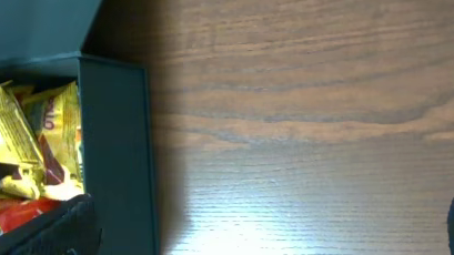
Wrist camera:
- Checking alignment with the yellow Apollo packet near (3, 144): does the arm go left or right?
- left
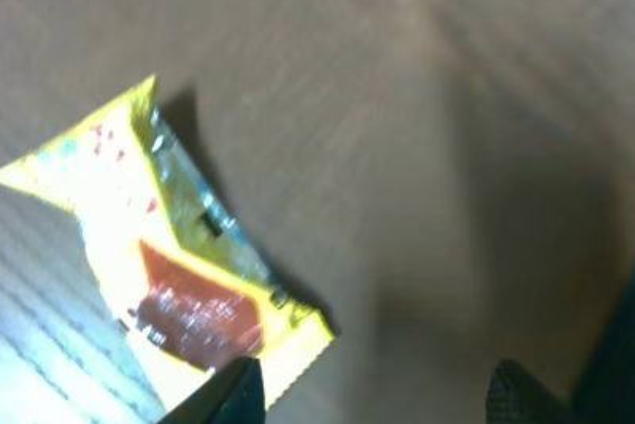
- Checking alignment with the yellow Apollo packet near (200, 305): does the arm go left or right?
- left
